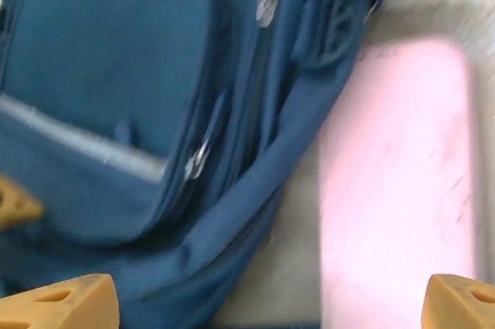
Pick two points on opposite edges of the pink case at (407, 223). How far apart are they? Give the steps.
Real span: about 6.8 cm
Edge pixels: (320, 225), (479, 223)
Span in pixels = sqrt((479 - 320)^2 + (225 - 223)^2) = 159 px
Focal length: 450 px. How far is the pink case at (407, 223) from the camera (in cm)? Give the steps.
Distance = focal length * real span / span in pixels = 450 * 6.8 / 159 = 19.2 cm
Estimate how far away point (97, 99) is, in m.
0.27
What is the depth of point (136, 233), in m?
0.23
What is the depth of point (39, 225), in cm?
27.7
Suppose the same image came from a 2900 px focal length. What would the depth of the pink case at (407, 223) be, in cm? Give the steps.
Distance = focal length * real span / span in pixels = 2900 * 6.8 / 159 = 124.0 cm
